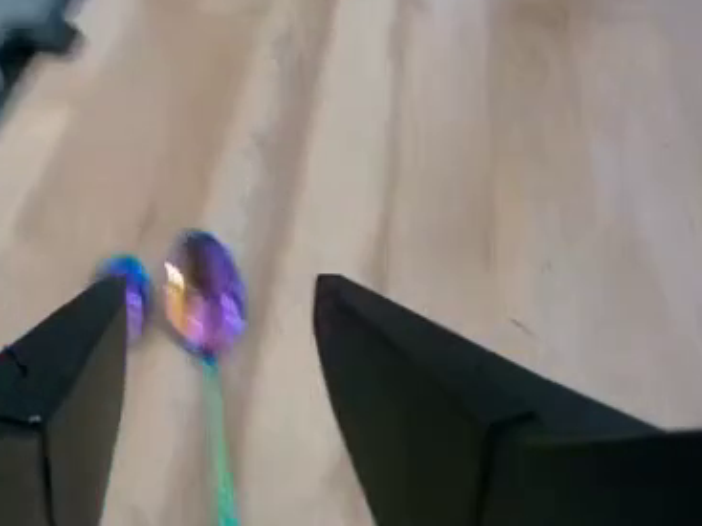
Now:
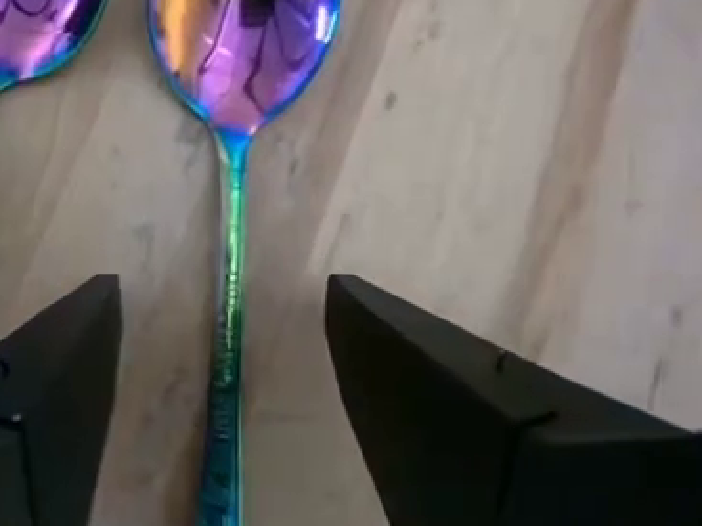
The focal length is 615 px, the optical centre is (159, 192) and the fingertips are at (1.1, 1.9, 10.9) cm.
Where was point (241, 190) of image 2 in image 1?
[216, 378]
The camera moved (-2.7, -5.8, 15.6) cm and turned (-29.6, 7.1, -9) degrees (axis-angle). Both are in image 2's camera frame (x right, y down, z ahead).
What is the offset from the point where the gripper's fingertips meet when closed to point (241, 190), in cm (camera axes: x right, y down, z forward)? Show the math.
Same point in image 1: (216, 378)
Lens distortion: small
Without the rotation = (216, 378) rotated by (29.6, -7.1, 9) degrees = (134, 54)
Shift in y = 54 - 190 = -136 px
Pixels from centre = 54 - 192 = -138 px
Depth = (focal length * move down - pixels from centre * move ahead) / shift = (615 * (-5.8) - (-138) * 15.6) / (-136) = (-3567 - (-2152.8)) / (-136) = -1414.2 / (-136) = 10.4 cm
Right of the camera = (x - centre x) * depth / focal length = (241 - 159) * 10.4 / 615 = 1.4 cm
Down from the camera = (y - centre y) * depth / focal length = (190 - 192) * 10.4 / 615 = 0.0 cm
From the fingertips = (right, down, depth) - fingertips = (1.4, 0.0, 10.4) - (1.1, 1.9, 10.9) = (0.3, -1.9, -0.5) cm
Between the fingers? no
